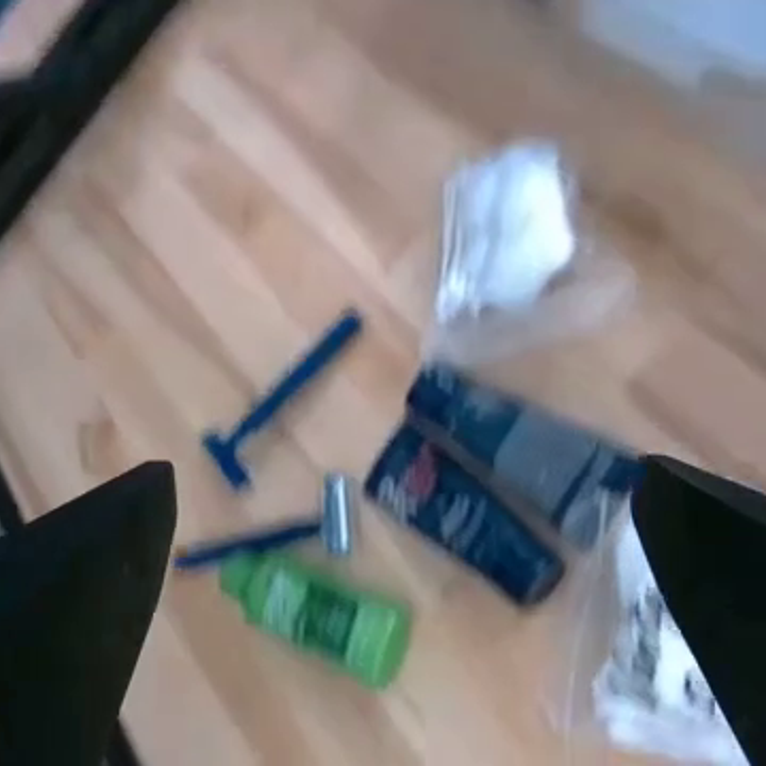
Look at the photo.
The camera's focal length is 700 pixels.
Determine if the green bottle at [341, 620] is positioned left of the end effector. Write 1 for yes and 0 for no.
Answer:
1
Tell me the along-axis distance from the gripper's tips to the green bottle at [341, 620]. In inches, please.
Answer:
6.2 in
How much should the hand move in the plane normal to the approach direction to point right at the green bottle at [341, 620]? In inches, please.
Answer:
left by 0.7 in, down by 6.1 in
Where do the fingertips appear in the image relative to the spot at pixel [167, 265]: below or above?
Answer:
below
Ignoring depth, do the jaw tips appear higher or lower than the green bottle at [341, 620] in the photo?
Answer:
higher
